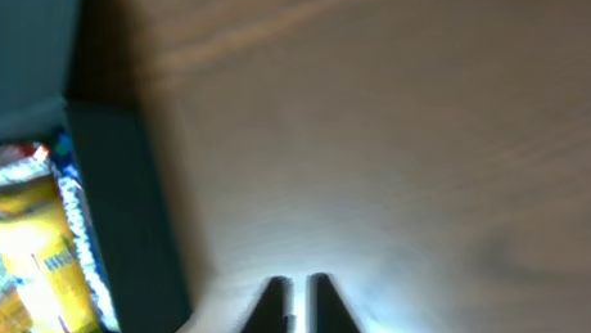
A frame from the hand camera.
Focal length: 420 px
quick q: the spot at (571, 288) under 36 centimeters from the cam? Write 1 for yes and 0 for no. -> 1
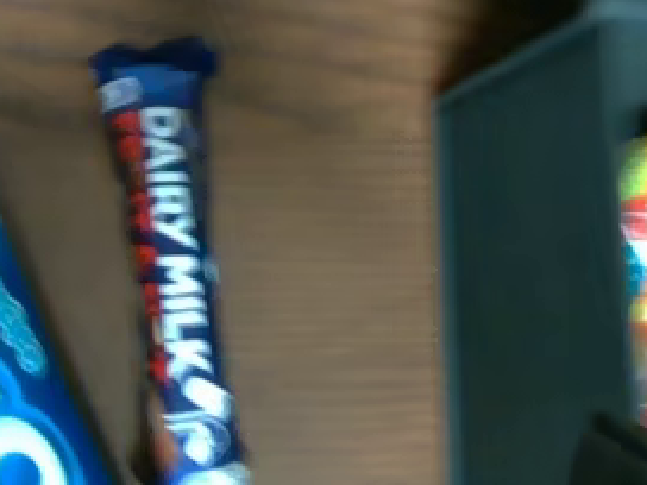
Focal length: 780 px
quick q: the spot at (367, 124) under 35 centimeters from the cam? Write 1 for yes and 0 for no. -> 1
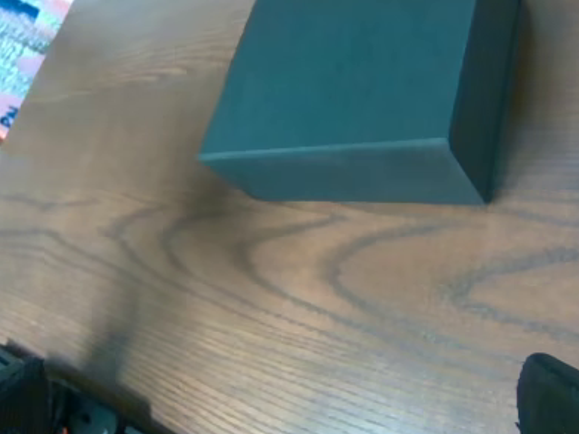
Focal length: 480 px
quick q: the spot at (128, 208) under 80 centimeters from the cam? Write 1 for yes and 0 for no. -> 1
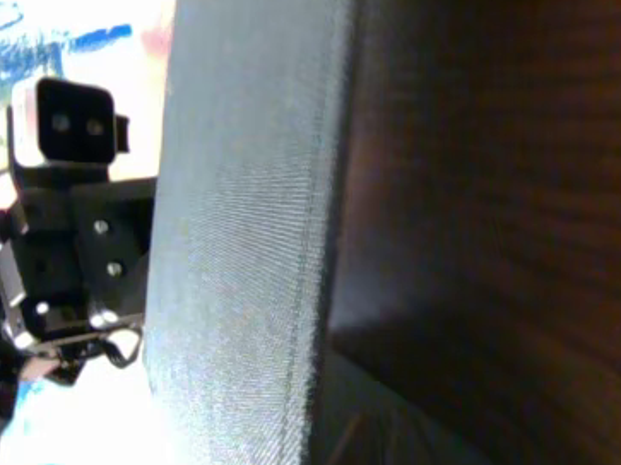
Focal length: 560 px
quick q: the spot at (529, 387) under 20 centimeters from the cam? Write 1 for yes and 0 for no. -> 1
